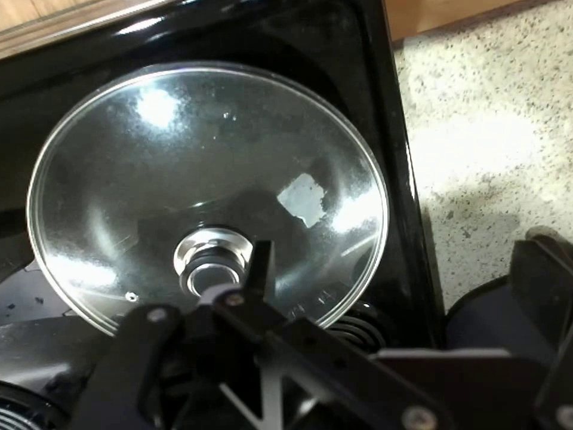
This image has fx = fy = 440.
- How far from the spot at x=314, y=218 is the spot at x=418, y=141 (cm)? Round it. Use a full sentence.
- The spot at x=418, y=141 and the spot at x=314, y=218 are 20 cm apart.
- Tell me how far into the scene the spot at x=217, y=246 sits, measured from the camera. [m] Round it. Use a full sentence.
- Measured from the camera, the spot at x=217, y=246 is 0.31 m away.
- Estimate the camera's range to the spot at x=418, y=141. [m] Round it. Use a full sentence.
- From the viewpoint of this photo, the spot at x=418, y=141 is 0.46 m away.
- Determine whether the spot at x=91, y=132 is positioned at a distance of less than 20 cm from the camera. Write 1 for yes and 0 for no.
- 0
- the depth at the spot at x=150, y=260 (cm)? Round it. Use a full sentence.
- The spot at x=150, y=260 sits 35 cm from the camera.
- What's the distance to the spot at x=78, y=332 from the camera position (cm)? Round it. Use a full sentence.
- The spot at x=78, y=332 is at a depth of 49 cm.
